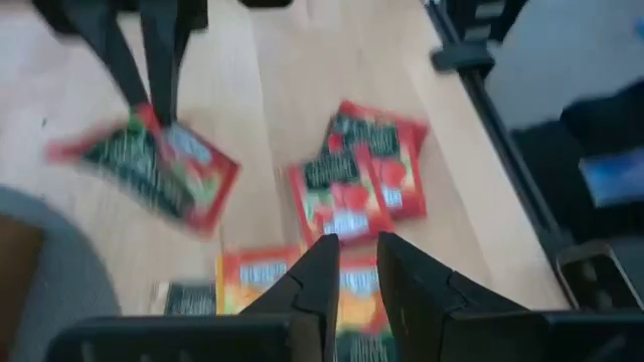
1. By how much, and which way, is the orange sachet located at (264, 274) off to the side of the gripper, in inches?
2.1 inches left
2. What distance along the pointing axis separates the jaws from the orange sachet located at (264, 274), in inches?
3.8 inches
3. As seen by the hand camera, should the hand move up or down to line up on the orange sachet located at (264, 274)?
down
